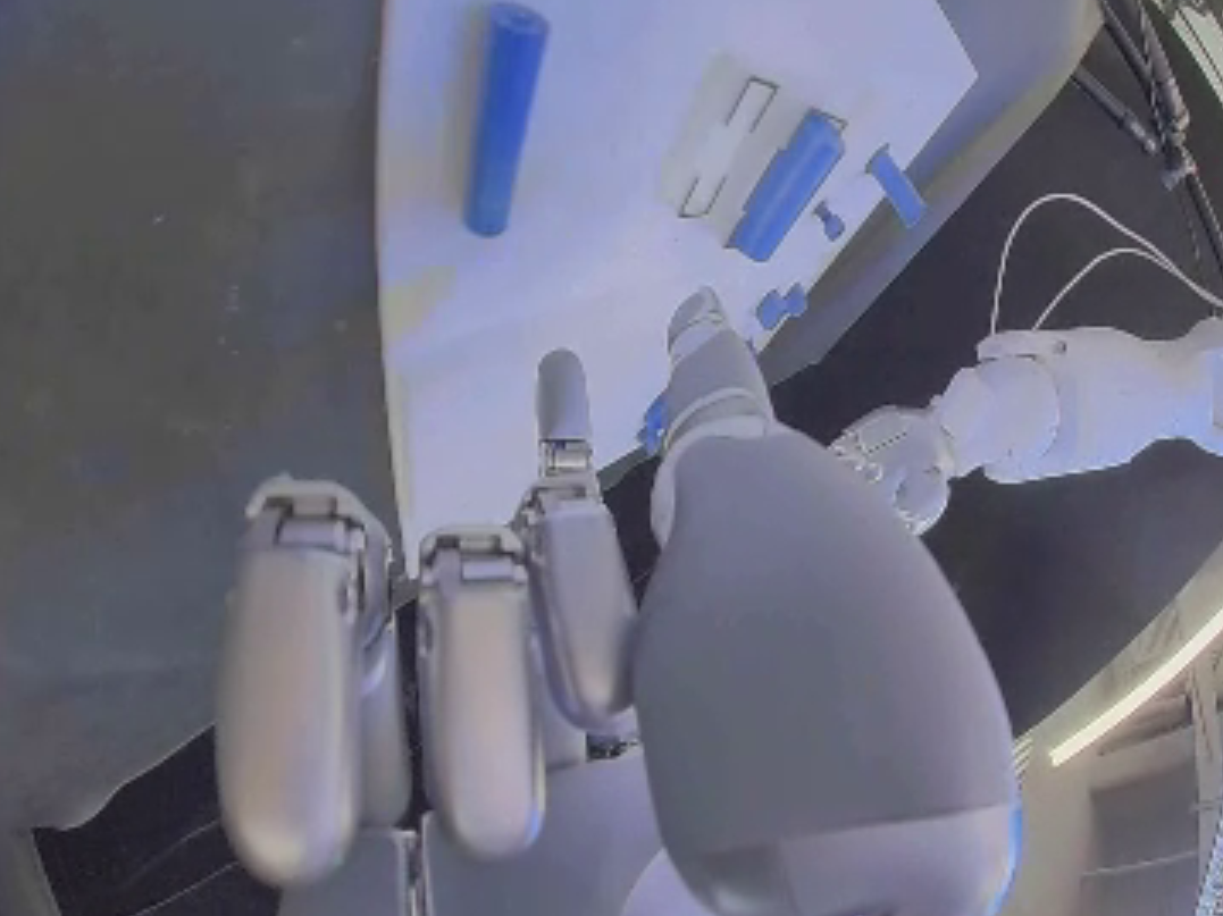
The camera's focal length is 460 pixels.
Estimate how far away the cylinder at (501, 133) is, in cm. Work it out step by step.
Actual span ≈ 5.1 cm
Opposite edges: (487, 237), (520, 4)
Span in pixels = √((520 − 487)² + (237 − 4)²) = 235 px
Distance from the camera = focal length × actual span ÷ span in pixels = 460 × 5.1 ÷ 235 = 10.0 cm
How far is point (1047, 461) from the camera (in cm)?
33.1
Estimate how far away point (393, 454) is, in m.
0.198
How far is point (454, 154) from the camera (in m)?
0.108
